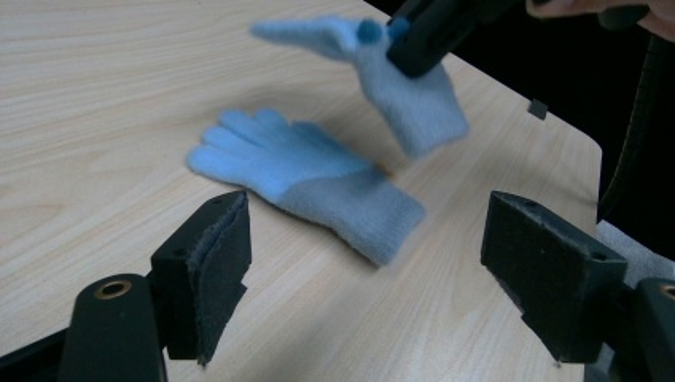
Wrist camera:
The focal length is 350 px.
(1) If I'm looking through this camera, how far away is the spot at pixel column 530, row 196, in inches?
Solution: Its depth is about 10.8in.
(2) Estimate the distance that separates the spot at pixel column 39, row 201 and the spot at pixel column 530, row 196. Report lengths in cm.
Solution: That's roughly 31.0cm.
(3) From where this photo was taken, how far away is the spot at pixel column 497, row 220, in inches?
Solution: Around 3.6in.
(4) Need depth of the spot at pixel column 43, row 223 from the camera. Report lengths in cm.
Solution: Somewhere near 14.1cm.
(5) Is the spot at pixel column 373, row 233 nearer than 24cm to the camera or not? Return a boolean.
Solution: True
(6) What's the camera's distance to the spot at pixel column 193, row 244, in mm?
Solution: Around 69mm.
